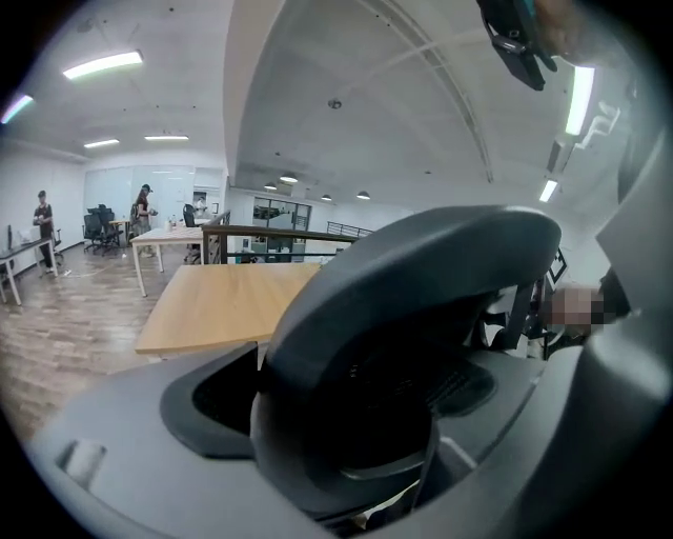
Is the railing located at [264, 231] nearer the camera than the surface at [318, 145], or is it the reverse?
the railing located at [264, 231]

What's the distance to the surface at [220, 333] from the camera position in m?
roughly 0.49 m

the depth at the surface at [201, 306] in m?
roughly 0.59 m

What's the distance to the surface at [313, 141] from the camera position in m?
roughly 3.86 m

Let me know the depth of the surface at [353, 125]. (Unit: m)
roughly 2.96 m

